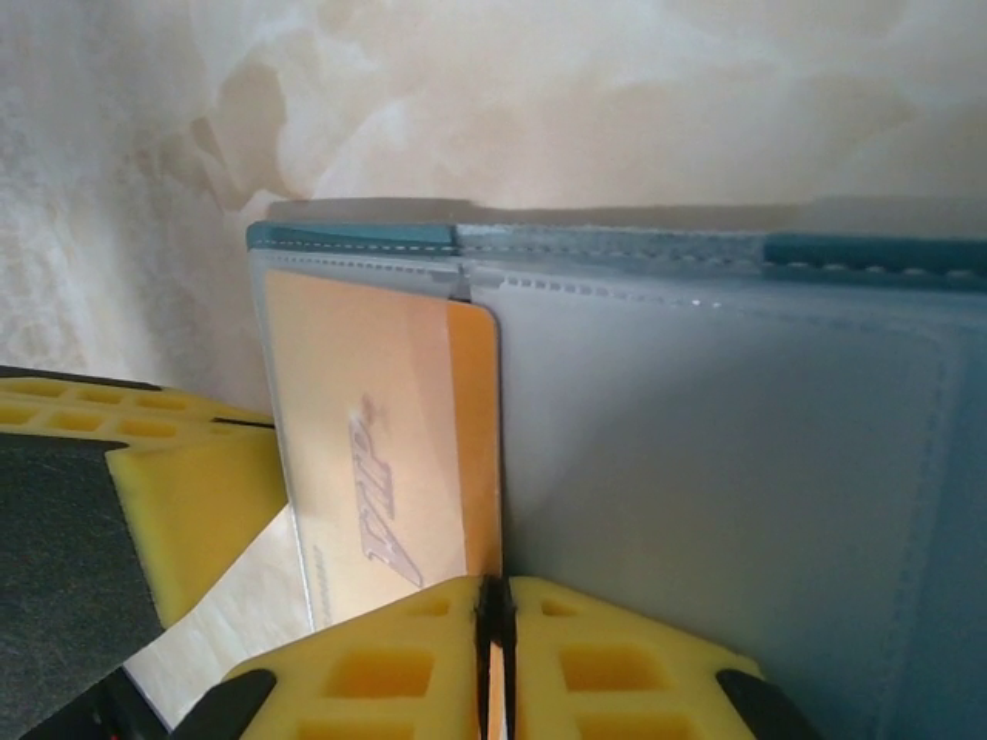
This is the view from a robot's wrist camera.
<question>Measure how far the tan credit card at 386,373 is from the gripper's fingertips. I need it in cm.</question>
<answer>4.0 cm</answer>
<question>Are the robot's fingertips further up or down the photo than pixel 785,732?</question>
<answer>up</answer>
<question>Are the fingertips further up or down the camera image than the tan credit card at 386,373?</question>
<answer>down</answer>
